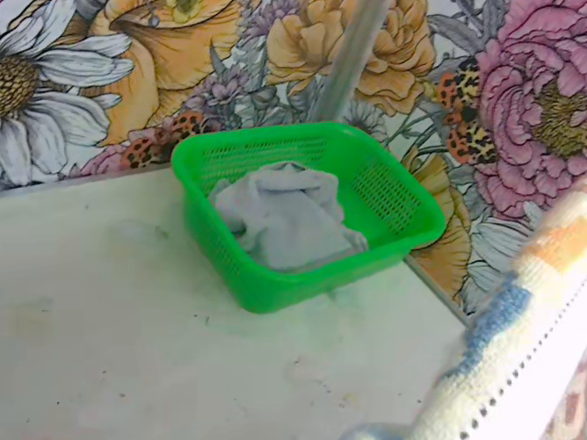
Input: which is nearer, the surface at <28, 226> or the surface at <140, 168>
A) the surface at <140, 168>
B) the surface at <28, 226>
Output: B
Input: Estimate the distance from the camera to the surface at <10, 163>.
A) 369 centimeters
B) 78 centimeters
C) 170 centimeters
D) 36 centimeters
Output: B
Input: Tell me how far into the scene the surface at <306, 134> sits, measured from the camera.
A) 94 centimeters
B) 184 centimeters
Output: A
